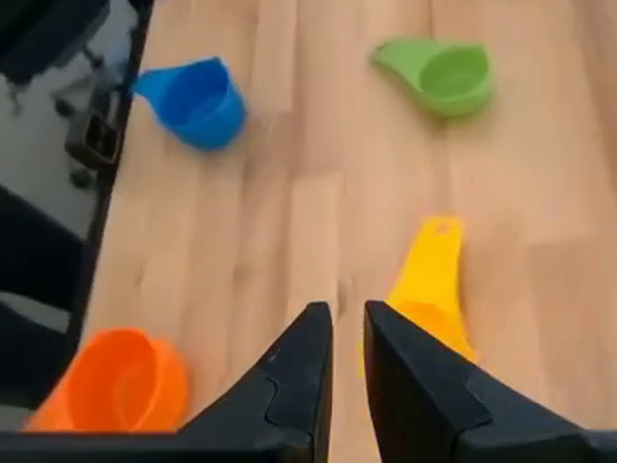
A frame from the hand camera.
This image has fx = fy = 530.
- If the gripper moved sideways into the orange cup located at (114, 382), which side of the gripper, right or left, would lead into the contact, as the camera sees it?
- Left.
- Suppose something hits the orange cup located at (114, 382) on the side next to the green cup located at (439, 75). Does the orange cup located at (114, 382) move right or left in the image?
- Left.
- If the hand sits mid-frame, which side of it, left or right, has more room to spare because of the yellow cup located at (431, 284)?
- Left.
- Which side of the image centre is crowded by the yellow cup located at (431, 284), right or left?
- Right.
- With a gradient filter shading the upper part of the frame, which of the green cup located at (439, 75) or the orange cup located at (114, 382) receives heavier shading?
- The green cup.
